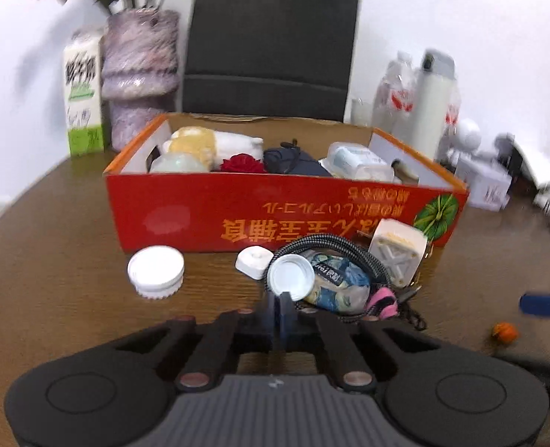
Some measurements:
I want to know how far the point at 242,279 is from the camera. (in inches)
The camera sees the point at 242,279 at a depth of 7.8 inches.

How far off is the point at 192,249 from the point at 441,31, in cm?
The point at 441,31 and the point at 192,249 sit about 63.5 centimeters from each other.

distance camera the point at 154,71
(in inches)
The range from the camera to the point at 154,71 is 13.5 inches.

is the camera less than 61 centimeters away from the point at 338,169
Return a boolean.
true

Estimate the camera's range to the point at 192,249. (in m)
The camera sees the point at 192,249 at a depth of 0.211 meters.

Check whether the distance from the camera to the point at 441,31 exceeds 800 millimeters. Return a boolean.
false

